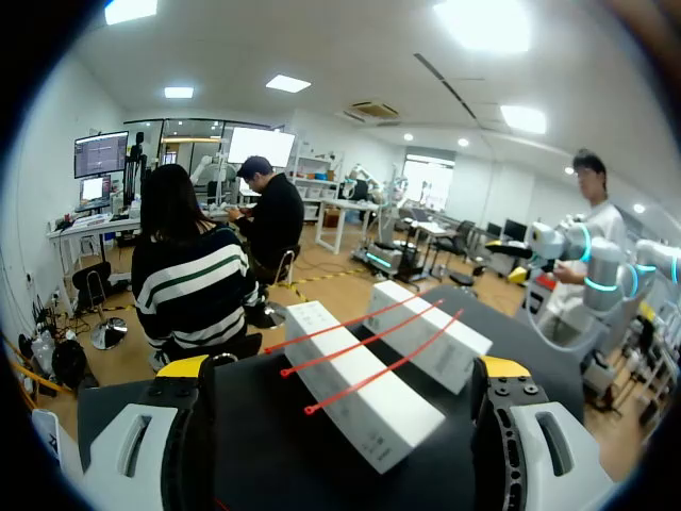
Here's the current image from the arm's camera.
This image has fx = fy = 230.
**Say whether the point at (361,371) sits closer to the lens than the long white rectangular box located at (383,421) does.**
Nope

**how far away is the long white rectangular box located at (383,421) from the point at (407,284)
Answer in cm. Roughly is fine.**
Roughly 268 cm

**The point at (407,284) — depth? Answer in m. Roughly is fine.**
Roughly 2.76 m

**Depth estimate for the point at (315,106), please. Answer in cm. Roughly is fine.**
Roughly 366 cm

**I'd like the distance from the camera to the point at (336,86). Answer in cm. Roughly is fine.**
Roughly 267 cm

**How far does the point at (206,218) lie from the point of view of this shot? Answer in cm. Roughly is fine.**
Roughly 60 cm

